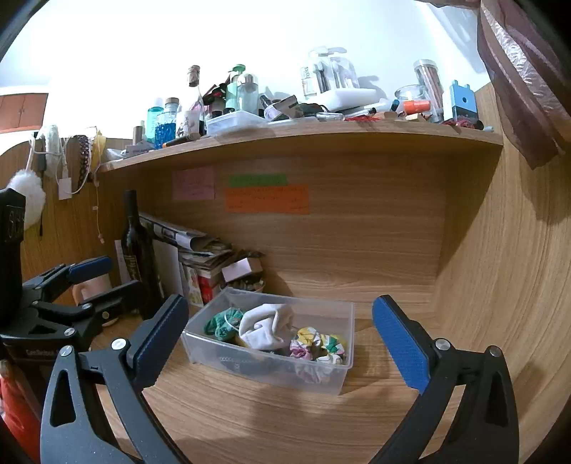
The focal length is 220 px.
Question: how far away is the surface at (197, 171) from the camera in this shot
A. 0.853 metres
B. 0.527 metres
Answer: B

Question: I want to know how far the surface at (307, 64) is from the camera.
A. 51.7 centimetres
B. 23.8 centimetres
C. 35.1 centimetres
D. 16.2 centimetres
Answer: C

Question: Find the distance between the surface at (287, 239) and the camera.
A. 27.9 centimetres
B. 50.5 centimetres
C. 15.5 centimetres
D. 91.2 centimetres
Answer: B

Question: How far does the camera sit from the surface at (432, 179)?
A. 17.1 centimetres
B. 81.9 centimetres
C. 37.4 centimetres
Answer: C

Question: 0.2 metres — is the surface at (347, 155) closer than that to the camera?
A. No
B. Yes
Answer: A

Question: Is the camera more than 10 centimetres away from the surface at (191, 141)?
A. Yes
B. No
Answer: A

